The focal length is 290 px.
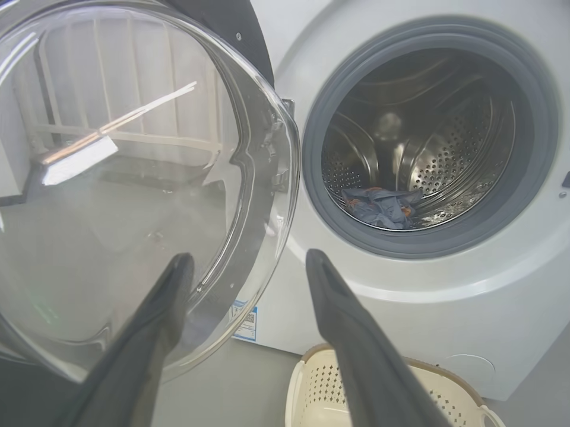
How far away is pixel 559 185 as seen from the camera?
41.5 cm

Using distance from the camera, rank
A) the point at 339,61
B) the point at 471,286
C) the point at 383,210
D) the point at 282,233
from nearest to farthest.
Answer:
the point at 282,233 < the point at 339,61 < the point at 471,286 < the point at 383,210

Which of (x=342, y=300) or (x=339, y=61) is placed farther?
(x=339, y=61)

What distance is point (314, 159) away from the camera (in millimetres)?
458

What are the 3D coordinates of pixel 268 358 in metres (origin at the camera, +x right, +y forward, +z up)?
(-0.037, 0.627, -0.324)

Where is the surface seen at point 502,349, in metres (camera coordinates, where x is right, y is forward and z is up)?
(0.381, 0.516, -0.238)

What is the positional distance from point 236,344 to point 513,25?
2.333 ft

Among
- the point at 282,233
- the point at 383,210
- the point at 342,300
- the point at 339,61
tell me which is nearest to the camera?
the point at 342,300

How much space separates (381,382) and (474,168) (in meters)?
0.828

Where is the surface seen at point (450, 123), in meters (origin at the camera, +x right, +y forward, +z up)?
(0.387, 0.719, 0.212)

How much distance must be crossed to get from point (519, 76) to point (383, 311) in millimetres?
391

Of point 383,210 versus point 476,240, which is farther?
point 383,210

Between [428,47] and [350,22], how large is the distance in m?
0.103

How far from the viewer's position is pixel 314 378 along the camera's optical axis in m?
0.519

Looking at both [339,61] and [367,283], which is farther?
[367,283]

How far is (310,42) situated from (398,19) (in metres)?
0.110

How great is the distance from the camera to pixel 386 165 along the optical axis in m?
0.775

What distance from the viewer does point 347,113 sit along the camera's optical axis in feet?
2.457

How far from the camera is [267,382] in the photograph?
57.5 cm

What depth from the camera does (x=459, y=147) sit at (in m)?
0.741

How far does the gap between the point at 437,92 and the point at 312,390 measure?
0.693 meters

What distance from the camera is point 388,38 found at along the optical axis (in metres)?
0.384

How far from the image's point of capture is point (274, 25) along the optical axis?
0.382m
